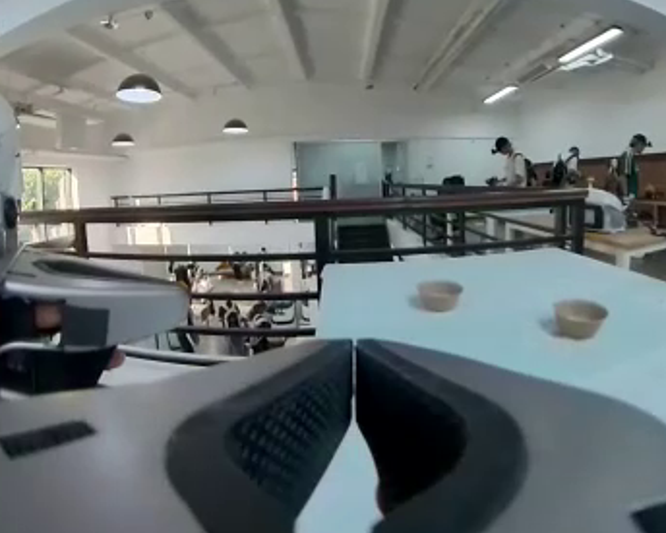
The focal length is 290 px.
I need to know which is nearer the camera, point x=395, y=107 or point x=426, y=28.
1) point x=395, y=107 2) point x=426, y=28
2

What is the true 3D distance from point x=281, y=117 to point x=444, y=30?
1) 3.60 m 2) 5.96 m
1

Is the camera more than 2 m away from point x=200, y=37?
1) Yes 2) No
1

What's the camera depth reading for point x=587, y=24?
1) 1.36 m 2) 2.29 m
2

